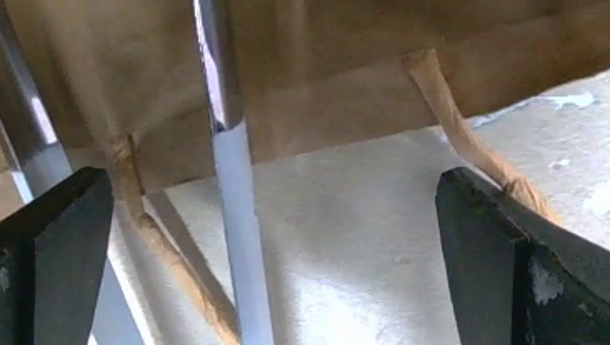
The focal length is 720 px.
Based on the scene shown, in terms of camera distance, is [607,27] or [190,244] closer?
[607,27]

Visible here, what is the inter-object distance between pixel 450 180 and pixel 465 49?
0.026 metres

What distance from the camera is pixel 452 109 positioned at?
0.147 metres

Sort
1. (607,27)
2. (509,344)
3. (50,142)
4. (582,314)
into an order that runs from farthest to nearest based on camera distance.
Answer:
(50,142)
(607,27)
(509,344)
(582,314)

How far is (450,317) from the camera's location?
0.163m

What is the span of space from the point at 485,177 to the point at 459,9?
0.035 meters

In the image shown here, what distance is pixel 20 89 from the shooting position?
15.9cm

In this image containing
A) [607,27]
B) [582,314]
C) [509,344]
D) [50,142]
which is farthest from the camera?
[50,142]

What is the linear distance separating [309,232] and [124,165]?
0.045m

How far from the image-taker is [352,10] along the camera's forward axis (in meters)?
0.144

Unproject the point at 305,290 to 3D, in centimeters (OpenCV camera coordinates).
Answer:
(0.0, 2.7, 16.7)

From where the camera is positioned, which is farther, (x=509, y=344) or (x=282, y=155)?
(x=282, y=155)

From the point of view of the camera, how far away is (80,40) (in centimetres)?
15.5

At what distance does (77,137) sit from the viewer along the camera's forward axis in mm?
162

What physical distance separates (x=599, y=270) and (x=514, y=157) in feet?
0.189

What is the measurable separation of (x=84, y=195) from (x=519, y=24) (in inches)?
3.48

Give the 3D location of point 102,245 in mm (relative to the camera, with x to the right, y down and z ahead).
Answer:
(-41, 15, 145)

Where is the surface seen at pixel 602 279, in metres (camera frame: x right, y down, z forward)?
(0.037, 0.013, 0.091)

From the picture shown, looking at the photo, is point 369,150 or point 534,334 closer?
point 534,334

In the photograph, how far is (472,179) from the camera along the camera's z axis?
0.449 ft

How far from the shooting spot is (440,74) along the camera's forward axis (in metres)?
0.145

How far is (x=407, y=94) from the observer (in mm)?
148
